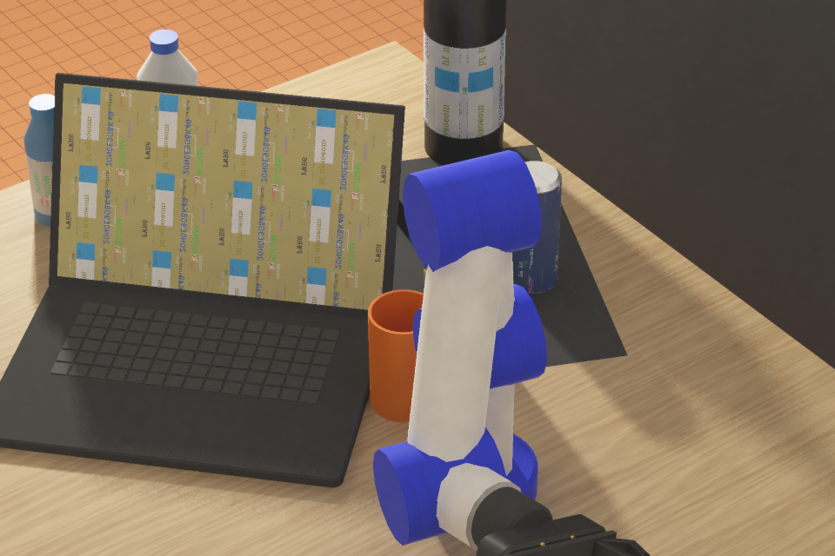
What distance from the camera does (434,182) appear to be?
177.6cm

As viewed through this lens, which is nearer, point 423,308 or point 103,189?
point 423,308

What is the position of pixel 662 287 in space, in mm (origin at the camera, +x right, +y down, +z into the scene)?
(250, 10, 2221)

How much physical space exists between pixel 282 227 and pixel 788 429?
0.533m

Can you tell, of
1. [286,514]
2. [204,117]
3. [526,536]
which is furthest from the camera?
[204,117]

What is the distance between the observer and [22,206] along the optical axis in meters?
2.340

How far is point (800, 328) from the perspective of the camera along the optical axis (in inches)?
95.97

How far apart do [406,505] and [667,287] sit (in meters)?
0.536

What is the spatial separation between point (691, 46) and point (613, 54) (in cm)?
15.1

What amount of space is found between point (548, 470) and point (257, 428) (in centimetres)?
27.5

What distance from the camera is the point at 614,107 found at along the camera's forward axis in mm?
2582

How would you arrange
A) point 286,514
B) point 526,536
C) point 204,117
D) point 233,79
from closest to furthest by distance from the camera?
1. point 526,536
2. point 286,514
3. point 204,117
4. point 233,79

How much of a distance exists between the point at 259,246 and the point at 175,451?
0.836 feet

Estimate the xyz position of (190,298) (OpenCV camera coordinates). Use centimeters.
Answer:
(-22.8, 2.1, 219.1)

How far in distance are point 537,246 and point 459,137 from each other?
9.44 inches

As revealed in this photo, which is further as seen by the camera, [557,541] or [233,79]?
[233,79]

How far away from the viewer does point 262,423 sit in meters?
2.043

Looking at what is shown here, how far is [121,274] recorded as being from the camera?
219.7cm

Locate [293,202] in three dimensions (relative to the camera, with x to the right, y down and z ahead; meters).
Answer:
(-0.123, -0.074, 2.151)

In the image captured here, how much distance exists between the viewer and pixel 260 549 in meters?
1.929

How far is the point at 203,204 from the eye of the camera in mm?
2167

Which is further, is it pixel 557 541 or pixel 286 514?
pixel 286 514

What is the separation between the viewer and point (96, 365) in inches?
83.11
